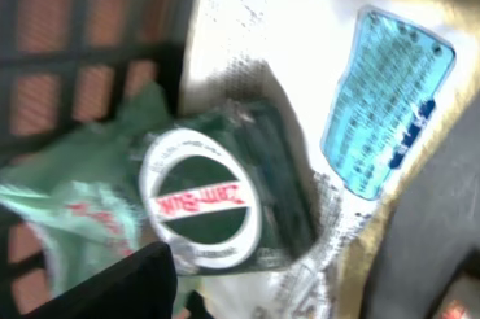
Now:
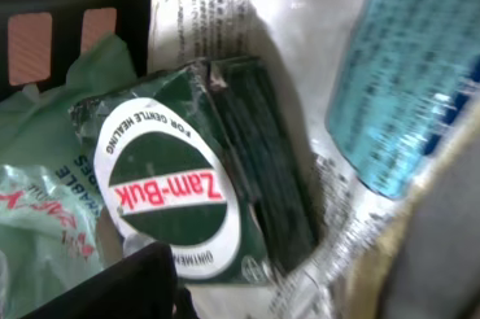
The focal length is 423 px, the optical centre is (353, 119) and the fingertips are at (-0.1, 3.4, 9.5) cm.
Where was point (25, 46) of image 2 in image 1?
[88, 92]
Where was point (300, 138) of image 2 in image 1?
[301, 159]
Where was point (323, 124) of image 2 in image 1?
[319, 148]
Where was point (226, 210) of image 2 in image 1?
[248, 213]
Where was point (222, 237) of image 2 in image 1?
[244, 234]
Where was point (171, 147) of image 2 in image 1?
[206, 166]
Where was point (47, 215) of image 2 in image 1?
[97, 224]
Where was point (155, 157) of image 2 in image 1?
[192, 174]
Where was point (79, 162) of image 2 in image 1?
[130, 180]
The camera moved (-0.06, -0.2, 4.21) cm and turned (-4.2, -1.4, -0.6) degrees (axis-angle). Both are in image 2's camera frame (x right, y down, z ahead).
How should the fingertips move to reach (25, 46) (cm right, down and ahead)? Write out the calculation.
Same point in image 1: (88, 92)
Lens distortion: small
Corrected for the turn = (88, 92) rotated by (4.2, 1.4, 0.6) degrees = (101, 59)
Parallax in x = 101 - 25 = 76 px
Pixels from centre = 101 - 353 = -252 px
Depth = (focal length * move right - pixels from centre * move ahead) / parallax = (423 * (-0.06) - (-252) * 4.21) / 76 = (-25.38 - (-1060.92)) / 76 = 1035.54 / 76 = 13.6 cm
Right of the camera: about -10.7 cm
Down from the camera: about -2.4 cm
From the fingertips = (right, down, depth) - fingertips = (-10.7, -2.4, 13.6) - (-0.1, 3.4, 9.5) = (-10.6, -5.8, 4.1) cm
If I closed now, would that point be between the fingertips? no
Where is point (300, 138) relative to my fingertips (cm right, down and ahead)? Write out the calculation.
Same point in image 1: (301, 159)
Lens distortion: small
Corrected for the turn = (301, 159) rotated by (4.2, 1.4, 0.6) degrees = (311, 127)
Parallax in x = 311 - 300 = 11 px
Pixels from centre = 311 - 353 = -42 px
Depth = (focal length * move right - pixels from centre * move ahead) / parallax = (423 * (-0.06) - (-42) * 4.21) / 11 = (-25.38 - (-176.82)) / 11 = 151.44 / 11 = 13.8 cm
Right of the camera = (x - centre x) * depth / focal length = (300 - 353) * 13.8 / 423 = -1.7 cm
Down from the camera = (y - centre y) * depth / focal length = (138 - 119) * 13.8 / 423 = 0.6 cm
From the fingertips = (right, down, depth) - fingertips = (-1.7, 0.6, 13.8) - (-0.1, 3.4, 9.5) = (-1.6, -2.8, 4.3) cm
If I closed now, would that point be between the fingertips? no
